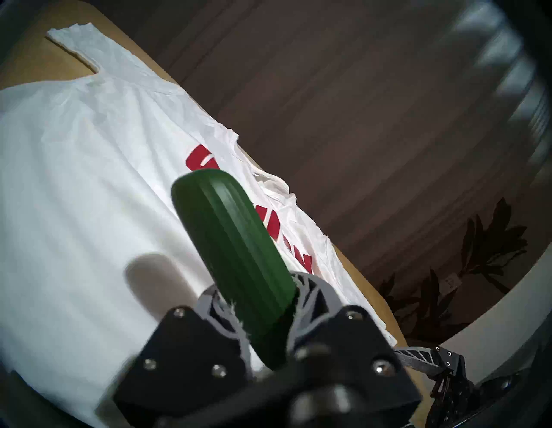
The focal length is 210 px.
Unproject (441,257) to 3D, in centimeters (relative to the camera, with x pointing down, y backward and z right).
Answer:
(29.4, -122.7, 110.5)

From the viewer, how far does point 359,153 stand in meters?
1.02

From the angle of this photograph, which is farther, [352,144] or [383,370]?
[352,144]

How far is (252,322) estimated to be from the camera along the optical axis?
0.08m

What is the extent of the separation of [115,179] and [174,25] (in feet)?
3.62

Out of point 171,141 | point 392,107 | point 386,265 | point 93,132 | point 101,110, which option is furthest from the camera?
point 386,265

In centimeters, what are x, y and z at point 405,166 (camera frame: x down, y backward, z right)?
(-23.7, -101.9, 68.9)

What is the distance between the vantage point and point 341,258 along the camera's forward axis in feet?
1.70

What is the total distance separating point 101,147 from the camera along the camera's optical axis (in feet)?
0.45

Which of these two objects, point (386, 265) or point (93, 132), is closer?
point (93, 132)

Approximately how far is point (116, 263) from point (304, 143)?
103.0 centimetres

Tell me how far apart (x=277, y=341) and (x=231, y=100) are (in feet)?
3.47

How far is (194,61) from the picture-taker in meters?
0.86

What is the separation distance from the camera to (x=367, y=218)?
1.15 m

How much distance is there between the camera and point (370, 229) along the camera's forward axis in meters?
1.17

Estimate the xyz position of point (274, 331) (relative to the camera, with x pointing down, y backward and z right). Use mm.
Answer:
(49, -83, 1)

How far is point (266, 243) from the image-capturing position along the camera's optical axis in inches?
3.59

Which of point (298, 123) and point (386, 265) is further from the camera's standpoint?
point (386, 265)

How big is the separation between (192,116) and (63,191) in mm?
281

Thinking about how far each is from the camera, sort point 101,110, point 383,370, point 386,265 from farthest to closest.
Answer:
1. point 386,265
2. point 101,110
3. point 383,370

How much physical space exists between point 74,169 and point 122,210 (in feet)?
0.13

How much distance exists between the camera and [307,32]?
0.82 meters

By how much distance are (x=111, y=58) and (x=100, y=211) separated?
0.896ft
